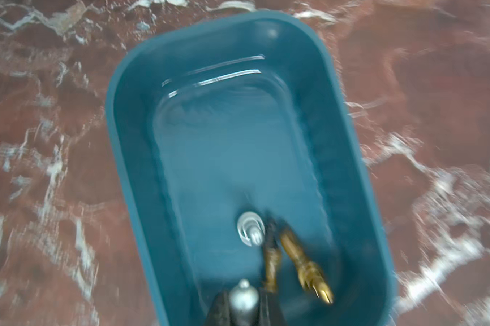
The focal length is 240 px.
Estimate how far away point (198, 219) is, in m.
0.224
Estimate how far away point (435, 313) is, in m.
0.246
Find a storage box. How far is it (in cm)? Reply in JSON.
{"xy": [343, 181], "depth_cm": 20.0}
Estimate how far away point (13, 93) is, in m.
0.220
